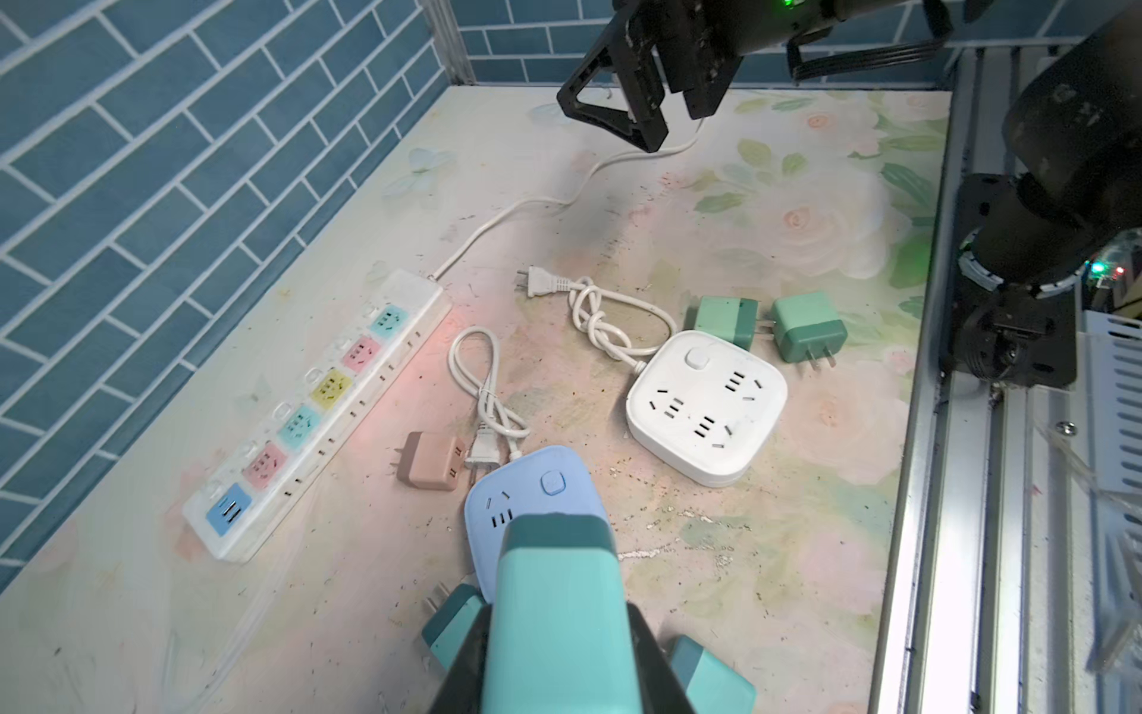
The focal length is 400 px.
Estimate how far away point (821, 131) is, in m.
0.446
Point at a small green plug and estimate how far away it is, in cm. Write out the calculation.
Pixel: (810, 333)
Edges: (808, 293), (811, 360)
Apparent size = √((811 - 808)² + (360 - 293)²) = 67 px
Actual size ≈ 5.1 cm
Depth = focal length × actual size / apparent size = 400 × 5.1 / 67 = 30.4 cm
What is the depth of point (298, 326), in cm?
47.5
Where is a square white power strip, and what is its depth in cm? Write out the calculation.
Pixel: (708, 395)
Edges: (666, 462), (741, 348)
Apparent size = √((741 - 666)² + (462 - 348)²) = 136 px
Actual size ≈ 10.2 cm
Depth = focal length × actual size / apparent size = 400 × 10.2 / 136 = 30.0 cm
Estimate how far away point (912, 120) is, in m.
0.427
